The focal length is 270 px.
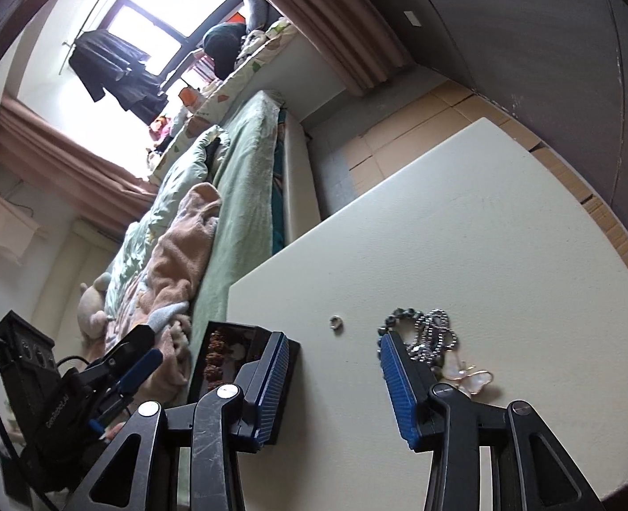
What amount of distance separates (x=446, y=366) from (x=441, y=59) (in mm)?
1329

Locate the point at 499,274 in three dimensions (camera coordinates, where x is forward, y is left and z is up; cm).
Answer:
(16.7, -13.6, -1.2)

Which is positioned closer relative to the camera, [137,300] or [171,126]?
[137,300]

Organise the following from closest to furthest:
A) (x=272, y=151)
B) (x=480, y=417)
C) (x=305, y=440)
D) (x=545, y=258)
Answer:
(x=480, y=417)
(x=545, y=258)
(x=305, y=440)
(x=272, y=151)

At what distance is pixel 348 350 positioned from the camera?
0.755 feet

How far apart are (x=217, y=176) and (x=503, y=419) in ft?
2.951

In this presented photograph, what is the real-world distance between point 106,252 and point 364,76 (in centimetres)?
240.8

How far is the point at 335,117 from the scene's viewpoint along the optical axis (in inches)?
60.15

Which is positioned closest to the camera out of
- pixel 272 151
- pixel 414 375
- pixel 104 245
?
pixel 414 375

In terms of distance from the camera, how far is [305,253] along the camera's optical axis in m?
0.336

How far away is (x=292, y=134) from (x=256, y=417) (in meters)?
1.333

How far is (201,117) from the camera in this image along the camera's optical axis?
1.489 metres

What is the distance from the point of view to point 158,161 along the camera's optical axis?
1.790 m

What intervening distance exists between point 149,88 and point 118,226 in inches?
46.26

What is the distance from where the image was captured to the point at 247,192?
652mm

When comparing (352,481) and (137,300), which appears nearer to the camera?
(352,481)

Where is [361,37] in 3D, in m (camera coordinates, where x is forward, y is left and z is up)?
(1.100, -0.224, 1.168)

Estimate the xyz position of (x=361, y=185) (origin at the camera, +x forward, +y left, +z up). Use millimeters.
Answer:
(1058, -186, 281)

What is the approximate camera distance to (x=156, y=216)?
89.5 centimetres

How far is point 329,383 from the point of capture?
0.226 m

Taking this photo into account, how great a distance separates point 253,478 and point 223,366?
0.435ft

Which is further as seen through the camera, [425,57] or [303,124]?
[303,124]

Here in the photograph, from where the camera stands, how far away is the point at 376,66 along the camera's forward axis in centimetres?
121.6
